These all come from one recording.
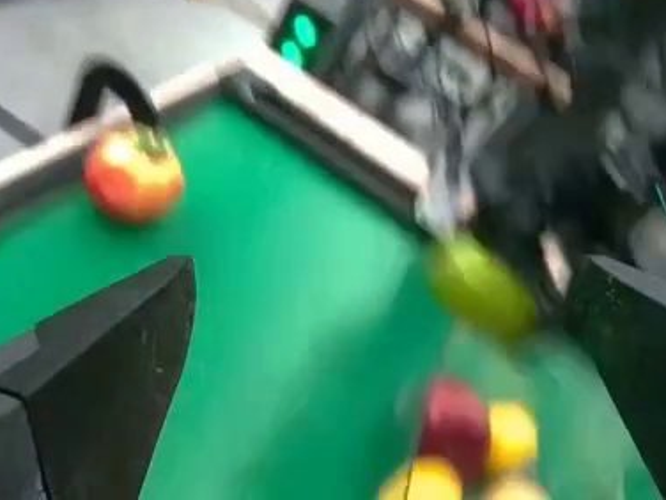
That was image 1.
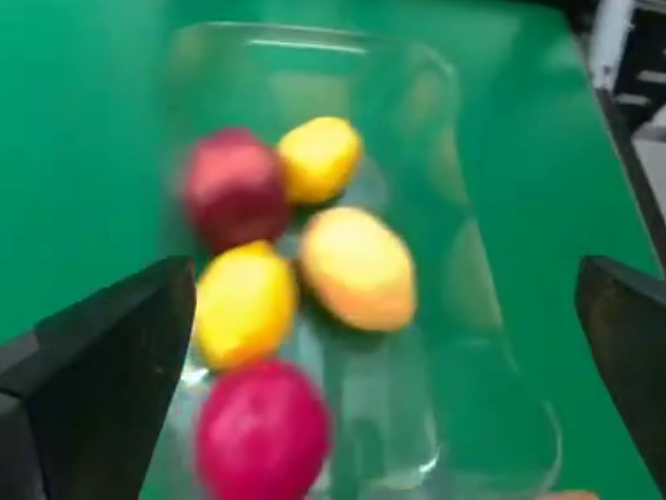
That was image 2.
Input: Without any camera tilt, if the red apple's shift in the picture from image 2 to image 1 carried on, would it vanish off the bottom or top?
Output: Bottom.
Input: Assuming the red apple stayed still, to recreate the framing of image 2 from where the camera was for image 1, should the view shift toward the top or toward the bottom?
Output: Toward the bottom.
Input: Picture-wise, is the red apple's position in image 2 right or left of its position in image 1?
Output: Left.
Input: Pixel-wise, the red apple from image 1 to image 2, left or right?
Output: Left.
